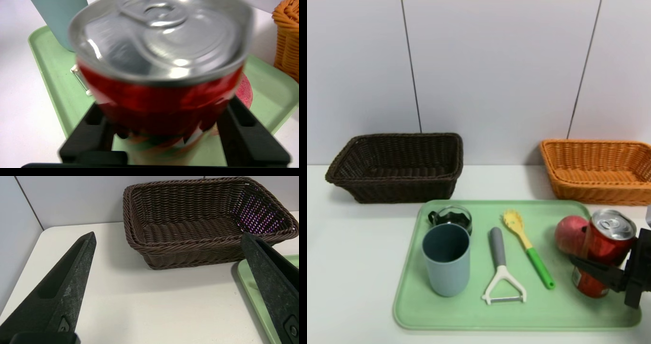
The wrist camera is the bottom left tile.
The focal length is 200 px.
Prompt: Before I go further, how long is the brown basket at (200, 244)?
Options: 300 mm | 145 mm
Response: 300 mm

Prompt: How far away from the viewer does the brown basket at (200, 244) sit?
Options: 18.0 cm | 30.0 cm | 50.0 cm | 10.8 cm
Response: 30.0 cm

